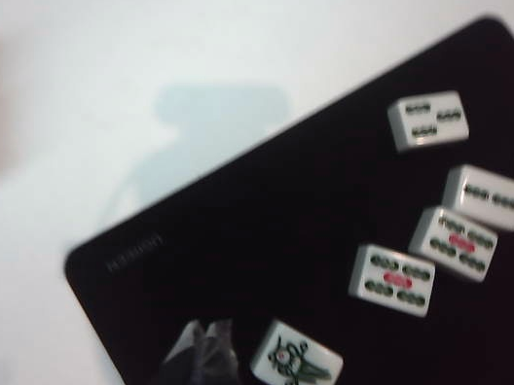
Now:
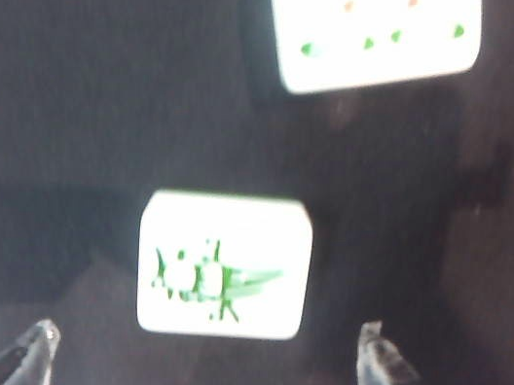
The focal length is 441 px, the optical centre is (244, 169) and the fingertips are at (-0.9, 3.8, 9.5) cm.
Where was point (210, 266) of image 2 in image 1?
[297, 358]
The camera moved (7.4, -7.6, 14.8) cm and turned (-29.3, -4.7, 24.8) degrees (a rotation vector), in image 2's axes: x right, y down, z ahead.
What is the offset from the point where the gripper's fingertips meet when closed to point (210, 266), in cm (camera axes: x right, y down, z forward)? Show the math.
In image 1: (297, 358)
Lens distortion: small
Corrected for the turn = (297, 358) rotated by (29.3, 4.7, -24.8) degrees = (353, 84)
Parallax in y = 84 - 266 = -182 px
Pixels from centre = 84 - 169 = -85 px
Depth = (focal length × move down - pixels from centre × move ahead) / parallax = (441 × (-7.6) - (-85) × 14.8) / (-182) = (-3351.6 - (-1258)) / (-182) = -2093.6 / (-182) = 11.5 cm
Right of the camera = (x - centre x) × depth / focal length = (210 - 244) × 11.5 / 441 = -0.9 cm
Down from the camera = (y - centre y) × depth / focal length = (266 - 169) × 11.5 / 441 = 2.5 cm
Offset = (right, down, depth) - fingertips = (-0.9, 2.5, 11.5) - (-0.9, 3.8, 9.5) = (0.0, -1.3, 2.0) cm
If I closed now, would that point be between the fingertips? no
